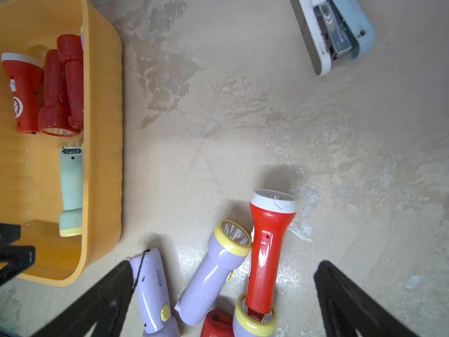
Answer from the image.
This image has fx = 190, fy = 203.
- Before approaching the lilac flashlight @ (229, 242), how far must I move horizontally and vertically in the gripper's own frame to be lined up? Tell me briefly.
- Go 0.003 m right and 0.067 m down.
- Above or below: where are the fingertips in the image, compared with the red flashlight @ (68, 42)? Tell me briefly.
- In the image, the fingertips are below the red flashlight @ (68, 42).
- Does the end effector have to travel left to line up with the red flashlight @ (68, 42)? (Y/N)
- Y
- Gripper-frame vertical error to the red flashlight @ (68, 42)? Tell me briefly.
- The gripper should go 0.115 m up.
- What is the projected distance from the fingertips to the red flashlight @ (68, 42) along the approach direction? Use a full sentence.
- Only counting the approach direction, the red flashlight @ (68, 42) is forward of the fingertip plane by 0.246 m.
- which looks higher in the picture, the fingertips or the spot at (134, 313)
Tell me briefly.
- In the picture, the fingertips appear higher than the spot at (134, 313).
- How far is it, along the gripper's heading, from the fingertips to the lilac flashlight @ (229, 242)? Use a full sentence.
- To be level with the lilac flashlight @ (229, 242), the gripper must still advance 0.082 m.
